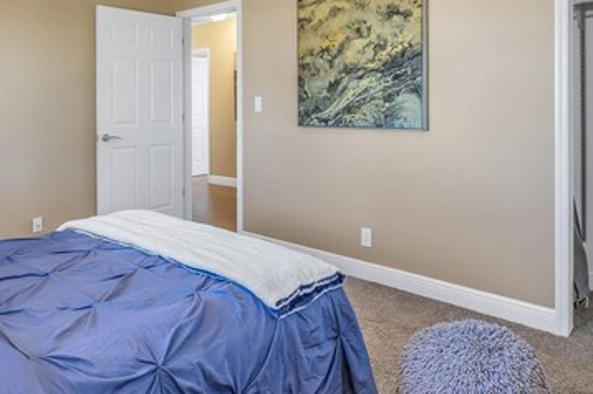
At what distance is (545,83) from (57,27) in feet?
11.9

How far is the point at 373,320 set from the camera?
299 cm

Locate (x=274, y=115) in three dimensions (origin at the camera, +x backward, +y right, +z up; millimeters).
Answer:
(-4092, -178, 674)

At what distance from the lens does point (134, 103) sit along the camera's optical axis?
448 cm

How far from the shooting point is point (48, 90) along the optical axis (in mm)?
4064

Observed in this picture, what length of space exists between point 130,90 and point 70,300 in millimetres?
3188

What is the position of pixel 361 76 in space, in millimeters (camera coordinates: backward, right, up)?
(-3410, 450, 828)

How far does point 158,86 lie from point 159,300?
3.42 metres

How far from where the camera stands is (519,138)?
276cm

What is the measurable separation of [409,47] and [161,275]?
7.04 feet

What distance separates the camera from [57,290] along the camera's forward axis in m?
1.68

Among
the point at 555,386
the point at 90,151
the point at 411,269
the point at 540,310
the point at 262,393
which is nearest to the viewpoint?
the point at 262,393

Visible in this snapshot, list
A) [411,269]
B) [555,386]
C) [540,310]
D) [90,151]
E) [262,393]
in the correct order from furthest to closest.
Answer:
1. [90,151]
2. [411,269]
3. [540,310]
4. [555,386]
5. [262,393]

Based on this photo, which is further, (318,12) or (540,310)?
(318,12)

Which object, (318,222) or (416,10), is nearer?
(416,10)

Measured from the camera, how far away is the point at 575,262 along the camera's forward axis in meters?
2.94

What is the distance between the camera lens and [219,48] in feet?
25.5

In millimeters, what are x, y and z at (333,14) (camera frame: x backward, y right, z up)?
(-3502, 267, 1308)

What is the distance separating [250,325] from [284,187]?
2.57m

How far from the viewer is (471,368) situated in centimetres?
176

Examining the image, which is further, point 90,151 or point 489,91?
point 90,151

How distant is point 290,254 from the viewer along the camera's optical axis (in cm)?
192

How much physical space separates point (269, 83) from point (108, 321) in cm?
294
